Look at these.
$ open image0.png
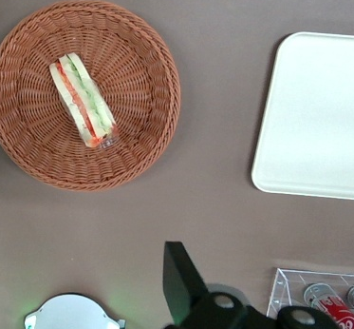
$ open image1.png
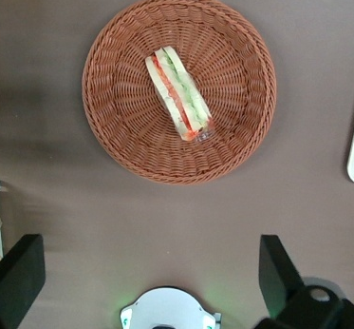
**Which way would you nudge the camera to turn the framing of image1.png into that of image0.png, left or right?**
right

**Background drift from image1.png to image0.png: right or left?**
left

